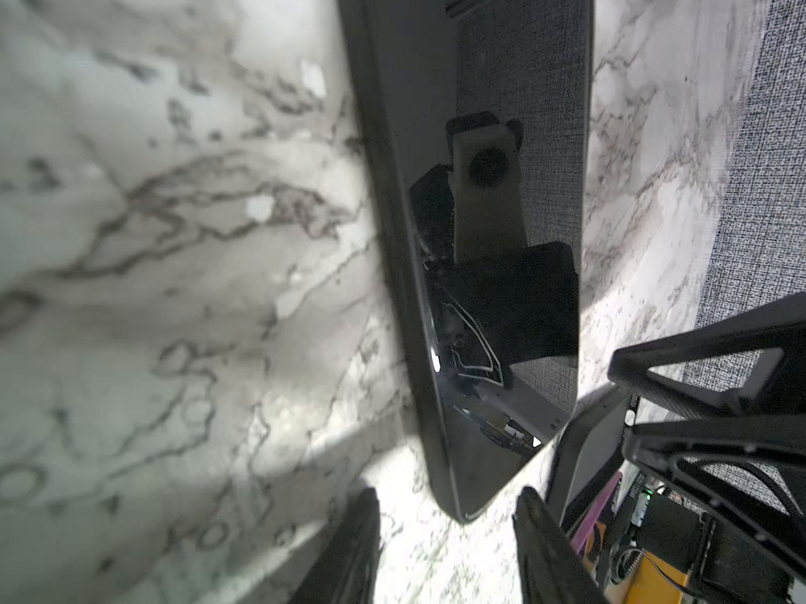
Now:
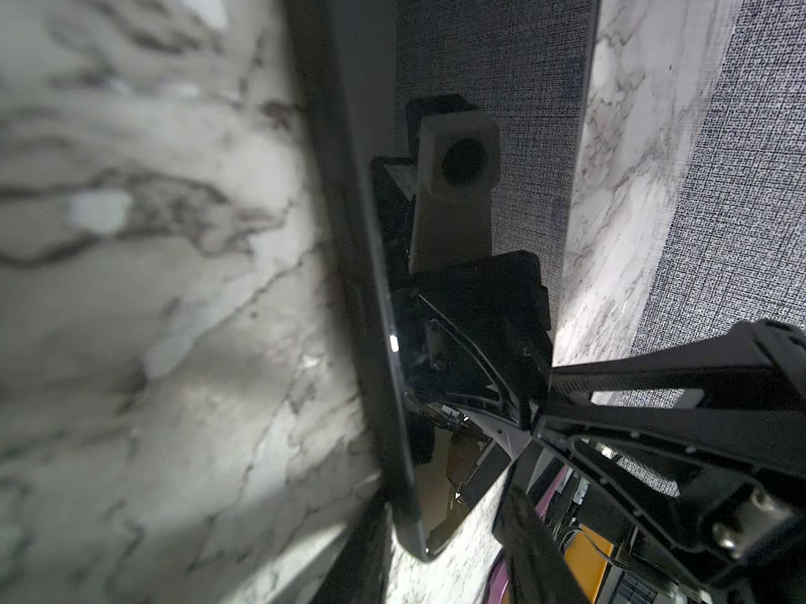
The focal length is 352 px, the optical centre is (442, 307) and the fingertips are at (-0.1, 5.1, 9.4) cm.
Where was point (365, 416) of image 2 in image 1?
[412, 377]
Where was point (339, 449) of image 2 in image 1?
[396, 400]
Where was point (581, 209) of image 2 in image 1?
[603, 213]
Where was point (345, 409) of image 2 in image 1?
[398, 368]
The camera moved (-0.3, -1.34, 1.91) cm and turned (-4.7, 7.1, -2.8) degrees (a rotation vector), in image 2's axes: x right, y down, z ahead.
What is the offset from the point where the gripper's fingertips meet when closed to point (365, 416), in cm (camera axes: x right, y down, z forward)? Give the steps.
In image 1: (412, 377)
Lens distortion: small
Without the rotation = (412, 377) rotated by (4.7, -7.1, 2.8) degrees = (365, 346)
Parallax in y = 346 - 416 = -70 px
Pixels from centre = 346 - 307 = 39 px
Depth = (focal length · move down - pixels from centre · move ahead) / parallax = (352 · (-1.34) - 39 · 1.91) / (-70) = (-471.68 - 74.49) / (-70) = -546.17 / (-70) = 7.8 cm
Right of the camera ≈ -1.7 cm
Down from the camera ≈ 2.2 cm
From the fingertips = (right, down, depth) - fingertips = (-1.7, 2.2, 7.8) - (-0.1, 5.1, 9.4) = (-1.6, -2.9, -1.6) cm
If I closed now, would that point be between the fingertips? no
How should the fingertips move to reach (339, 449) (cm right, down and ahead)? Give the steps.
In image 1: (396, 400)
Lens distortion: small
Without the rotation = (396, 400) rotated by (4.7, -7.1, 2.8) degrees = (348, 368)
Parallax in y = 368 - 449 = -81 px
Pixels from centre = 368 - 307 = 61 px
Depth = (focal length · move down - pixels from centre · move ahead) / parallax = (352 · (-1.34) - 61 · 1.91) / (-81) = (-471.68 - 116.51) / (-81) = -588.19 / (-81) = 7.3 cm
Right of the camera ≈ -2.1 cm
Down from the camera ≈ 2.7 cm
From the fingertips = (right, down, depth) - fingertips = (-2.1, 2.7, 7.3) - (-0.1, 5.1, 9.4) = (-2.0, -2.4, -2.1) cm
If I closed now, would that point be between the fingertips? no
